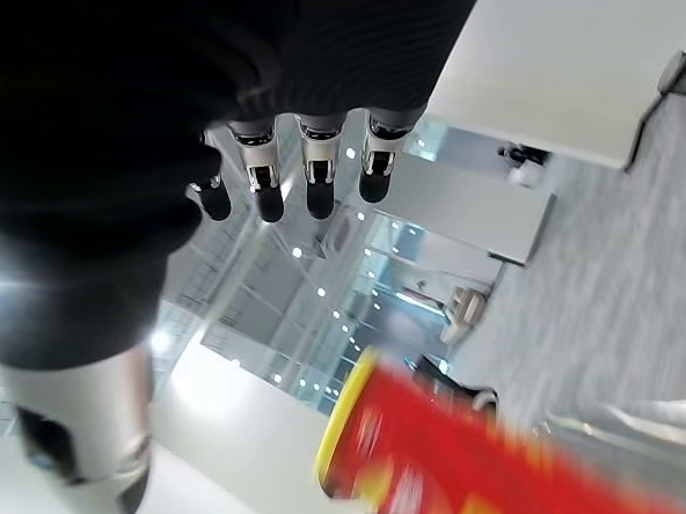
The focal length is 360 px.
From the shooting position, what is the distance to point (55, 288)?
52mm

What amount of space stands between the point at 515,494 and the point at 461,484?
2.2 cm

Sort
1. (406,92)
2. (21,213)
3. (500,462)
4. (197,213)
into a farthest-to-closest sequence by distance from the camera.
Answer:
(500,462)
(406,92)
(197,213)
(21,213)

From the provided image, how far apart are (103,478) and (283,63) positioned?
88 mm

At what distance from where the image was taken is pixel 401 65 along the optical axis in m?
0.082

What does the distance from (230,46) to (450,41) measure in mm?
49

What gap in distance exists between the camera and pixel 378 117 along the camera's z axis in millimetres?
116

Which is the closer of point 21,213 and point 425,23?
point 21,213

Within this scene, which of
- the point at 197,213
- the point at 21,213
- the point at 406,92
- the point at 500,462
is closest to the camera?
the point at 21,213

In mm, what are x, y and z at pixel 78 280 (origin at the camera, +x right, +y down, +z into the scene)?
(-39, 4, 52)

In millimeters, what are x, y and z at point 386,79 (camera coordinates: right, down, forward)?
(10, -40, 85)

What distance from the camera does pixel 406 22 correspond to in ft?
0.231

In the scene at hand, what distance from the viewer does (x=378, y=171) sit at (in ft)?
0.544

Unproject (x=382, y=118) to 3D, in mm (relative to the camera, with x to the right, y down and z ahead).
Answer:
(12, -42, 114)

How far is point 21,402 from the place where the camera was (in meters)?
0.054

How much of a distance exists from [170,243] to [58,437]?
4.0 cm

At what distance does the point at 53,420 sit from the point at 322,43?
83 millimetres

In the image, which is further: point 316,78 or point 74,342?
point 316,78

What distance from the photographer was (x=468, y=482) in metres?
0.162

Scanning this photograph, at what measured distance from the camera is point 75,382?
5.7 cm

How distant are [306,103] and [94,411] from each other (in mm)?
77

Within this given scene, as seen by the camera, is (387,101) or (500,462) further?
(500,462)

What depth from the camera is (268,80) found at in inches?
2.79
